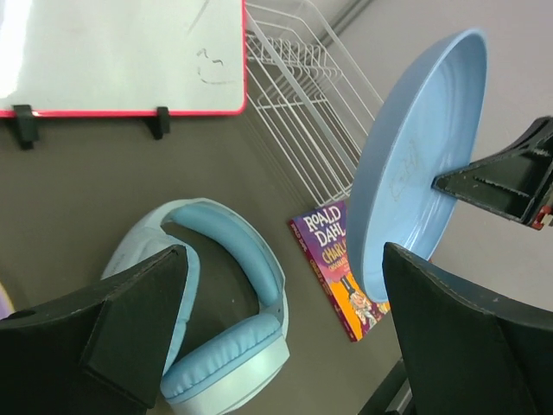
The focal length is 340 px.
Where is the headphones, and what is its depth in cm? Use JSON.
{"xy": [229, 369], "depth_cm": 24.8}
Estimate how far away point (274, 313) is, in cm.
37.0
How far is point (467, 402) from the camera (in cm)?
7.9
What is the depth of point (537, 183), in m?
0.294
